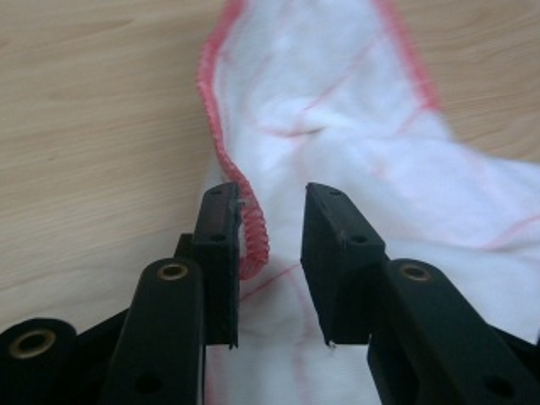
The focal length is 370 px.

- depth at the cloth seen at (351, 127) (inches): 7.4
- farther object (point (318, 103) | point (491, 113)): point (491, 113)
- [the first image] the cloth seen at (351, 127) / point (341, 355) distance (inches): 4.2
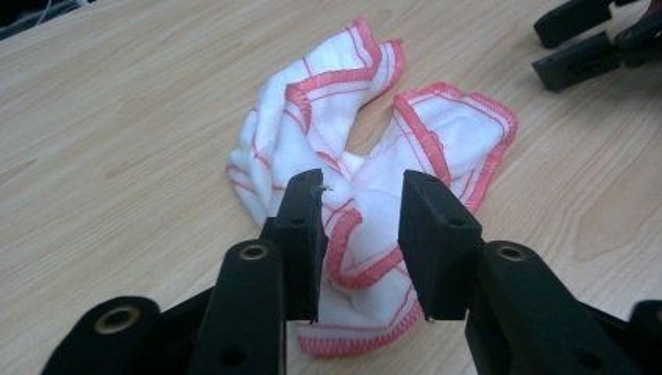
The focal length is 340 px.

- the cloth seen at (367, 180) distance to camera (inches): 7.2
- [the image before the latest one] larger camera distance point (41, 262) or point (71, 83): point (71, 83)
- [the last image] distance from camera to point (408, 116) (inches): 7.7
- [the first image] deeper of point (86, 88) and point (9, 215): point (86, 88)
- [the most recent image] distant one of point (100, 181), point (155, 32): point (155, 32)
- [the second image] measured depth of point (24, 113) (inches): 10.5
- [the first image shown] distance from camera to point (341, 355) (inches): 5.6
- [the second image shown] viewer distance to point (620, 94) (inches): 8.5
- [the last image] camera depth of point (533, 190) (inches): 7.2
